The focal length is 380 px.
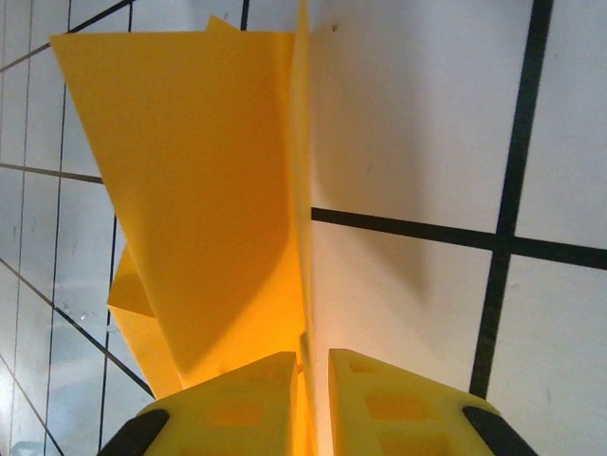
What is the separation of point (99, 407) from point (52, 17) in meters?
0.289

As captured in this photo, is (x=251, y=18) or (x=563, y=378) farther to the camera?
(x=251, y=18)

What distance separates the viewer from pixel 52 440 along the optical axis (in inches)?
11.21

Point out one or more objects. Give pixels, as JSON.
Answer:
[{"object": "plane", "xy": [210, 190]}]

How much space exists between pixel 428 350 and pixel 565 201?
46 mm

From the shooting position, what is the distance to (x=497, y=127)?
84 mm

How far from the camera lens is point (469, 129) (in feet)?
0.288

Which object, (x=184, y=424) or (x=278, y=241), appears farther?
(x=278, y=241)

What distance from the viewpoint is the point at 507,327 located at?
8.2cm

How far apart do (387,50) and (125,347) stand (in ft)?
0.637

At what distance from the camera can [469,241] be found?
0.088 m

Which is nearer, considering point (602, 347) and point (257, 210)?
point (602, 347)

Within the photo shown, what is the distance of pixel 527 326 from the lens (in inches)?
3.14

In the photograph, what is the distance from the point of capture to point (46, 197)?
0.296 m

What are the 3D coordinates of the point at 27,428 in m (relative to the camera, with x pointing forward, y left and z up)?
(0.329, 0.244, -0.174)

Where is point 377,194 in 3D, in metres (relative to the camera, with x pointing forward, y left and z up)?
(0.104, -0.020, 0.010)

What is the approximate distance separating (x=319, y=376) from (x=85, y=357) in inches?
7.71

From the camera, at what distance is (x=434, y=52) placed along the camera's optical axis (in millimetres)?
93
